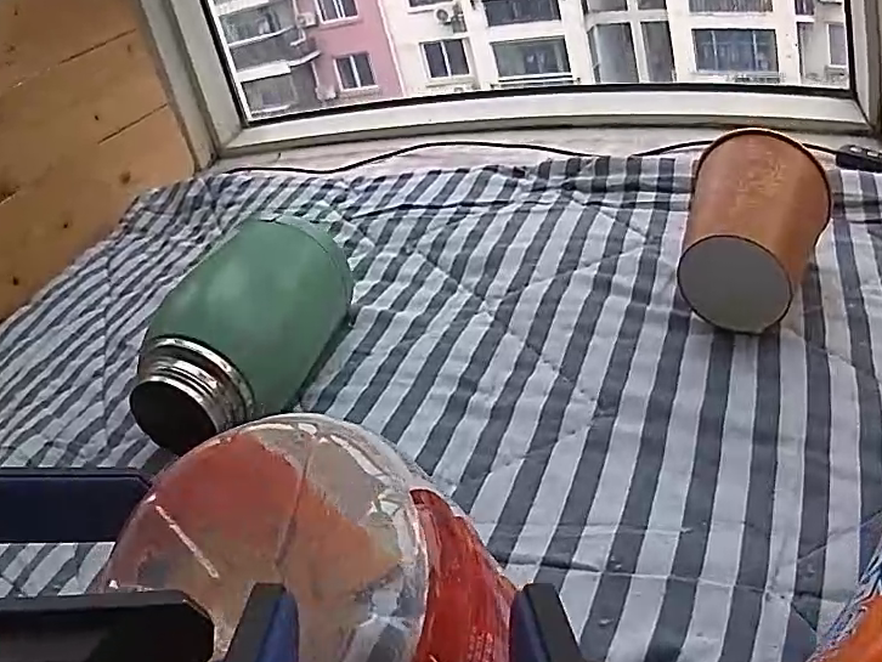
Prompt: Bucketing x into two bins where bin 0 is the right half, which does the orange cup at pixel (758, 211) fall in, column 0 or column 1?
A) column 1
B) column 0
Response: B) column 0

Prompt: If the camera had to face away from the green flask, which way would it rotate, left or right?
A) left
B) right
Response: B) right

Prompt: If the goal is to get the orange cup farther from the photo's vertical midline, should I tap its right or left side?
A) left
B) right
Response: A) left

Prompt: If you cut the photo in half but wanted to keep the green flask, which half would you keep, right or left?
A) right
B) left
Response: B) left

